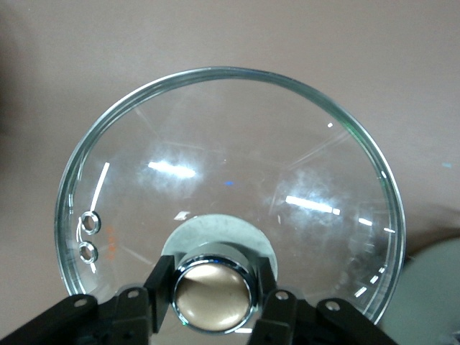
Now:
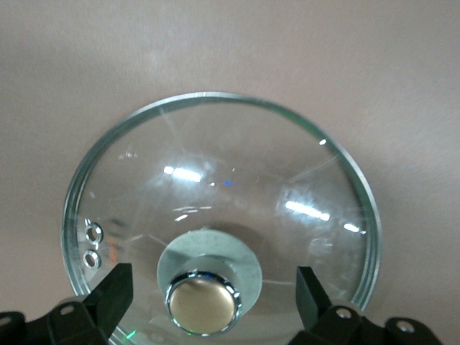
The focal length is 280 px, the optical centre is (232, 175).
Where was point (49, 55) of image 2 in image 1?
[77, 109]
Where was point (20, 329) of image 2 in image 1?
on the gripper
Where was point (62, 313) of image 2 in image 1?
on the gripper
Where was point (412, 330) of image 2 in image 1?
on the gripper
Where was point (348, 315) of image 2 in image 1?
on the gripper
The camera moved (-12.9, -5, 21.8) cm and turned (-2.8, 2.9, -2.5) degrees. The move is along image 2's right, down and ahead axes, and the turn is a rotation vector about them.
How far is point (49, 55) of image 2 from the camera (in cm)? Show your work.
In image 1: (77, 109)
Lens distortion: small
Corrected for the turn = (77, 109) rotated by (2.8, -2.9, 2.5) degrees = (59, 85)
Shift in y = 85 - 55 = 30 px
Pixels from centre = 85 - 175 = -90 px
Depth = (focal length · move down - pixels from centre · move ahead) / shift = (280 · (-5) - (-90) · 21.8) / 30 = (-1400 - (-1962)) / 30 = 562 / 30 = 18.7 cm
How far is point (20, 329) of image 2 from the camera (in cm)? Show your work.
In image 1: it moves with the camera, so can't triangulate
Depth by eye ≈ 9.6 cm
